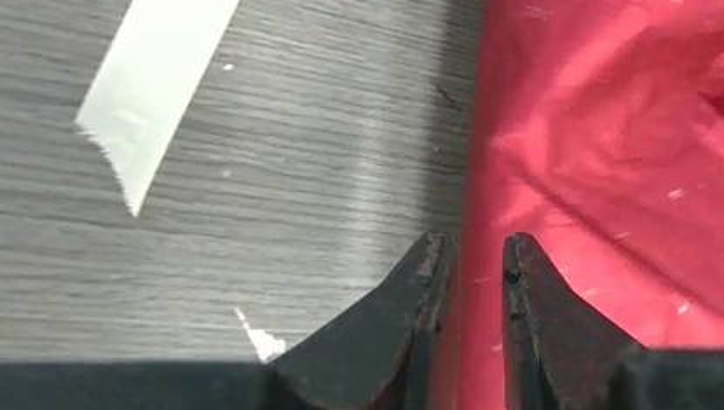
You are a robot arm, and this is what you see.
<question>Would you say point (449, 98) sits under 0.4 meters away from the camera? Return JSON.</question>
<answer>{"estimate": true}</answer>
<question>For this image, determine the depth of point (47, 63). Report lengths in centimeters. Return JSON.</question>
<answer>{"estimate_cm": 20.7}</answer>
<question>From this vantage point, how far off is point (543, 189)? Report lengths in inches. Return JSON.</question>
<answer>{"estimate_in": 8.8}</answer>
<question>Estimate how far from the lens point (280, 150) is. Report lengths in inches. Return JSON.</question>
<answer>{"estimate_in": 8.9}</answer>
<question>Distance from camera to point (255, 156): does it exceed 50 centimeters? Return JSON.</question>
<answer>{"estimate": false}</answer>
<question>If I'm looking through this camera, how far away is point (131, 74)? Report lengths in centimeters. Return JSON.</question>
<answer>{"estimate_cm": 21.2}</answer>
